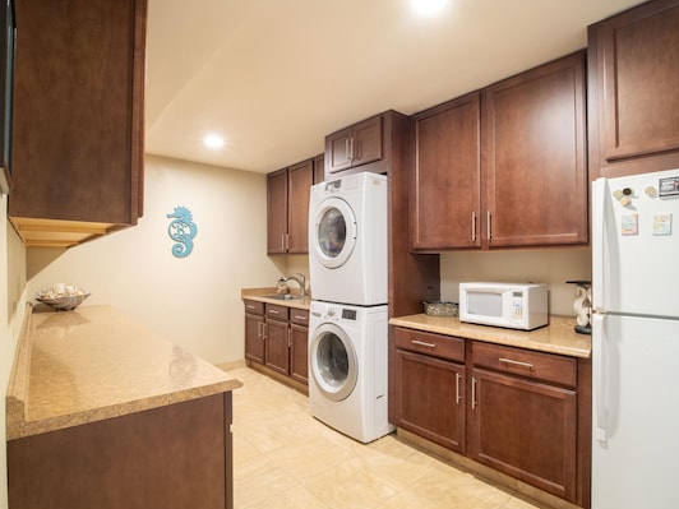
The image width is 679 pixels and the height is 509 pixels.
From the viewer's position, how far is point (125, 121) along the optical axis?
3.76 ft

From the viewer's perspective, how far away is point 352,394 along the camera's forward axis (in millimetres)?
2528

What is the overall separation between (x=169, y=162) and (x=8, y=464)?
3.55 m

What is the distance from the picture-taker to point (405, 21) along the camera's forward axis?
166 centimetres

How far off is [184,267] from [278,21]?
9.83 feet

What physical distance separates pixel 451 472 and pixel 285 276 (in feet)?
10.4

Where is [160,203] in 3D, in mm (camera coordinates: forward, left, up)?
(3891, 1869, 531)

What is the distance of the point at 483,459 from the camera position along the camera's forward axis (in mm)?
2008

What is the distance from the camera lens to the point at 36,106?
1.03m

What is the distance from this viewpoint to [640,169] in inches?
59.3

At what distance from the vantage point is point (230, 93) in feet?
8.00

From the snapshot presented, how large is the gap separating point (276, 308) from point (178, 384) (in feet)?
8.93

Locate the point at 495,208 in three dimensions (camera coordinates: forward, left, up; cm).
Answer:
(216, -96, 28)

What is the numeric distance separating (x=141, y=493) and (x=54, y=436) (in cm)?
29

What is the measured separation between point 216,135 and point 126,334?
1.97 meters

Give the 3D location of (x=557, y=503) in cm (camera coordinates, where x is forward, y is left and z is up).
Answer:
(176, -111, -127)

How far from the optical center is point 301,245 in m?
4.02

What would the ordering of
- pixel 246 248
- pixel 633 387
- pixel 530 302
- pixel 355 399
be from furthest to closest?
1. pixel 246 248
2. pixel 355 399
3. pixel 530 302
4. pixel 633 387

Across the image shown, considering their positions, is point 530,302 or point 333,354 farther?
point 333,354

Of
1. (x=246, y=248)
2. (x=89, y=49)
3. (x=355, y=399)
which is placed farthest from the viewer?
(x=246, y=248)

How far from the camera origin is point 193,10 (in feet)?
4.95

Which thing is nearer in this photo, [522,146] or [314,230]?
[522,146]

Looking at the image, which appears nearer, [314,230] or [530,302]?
[530,302]
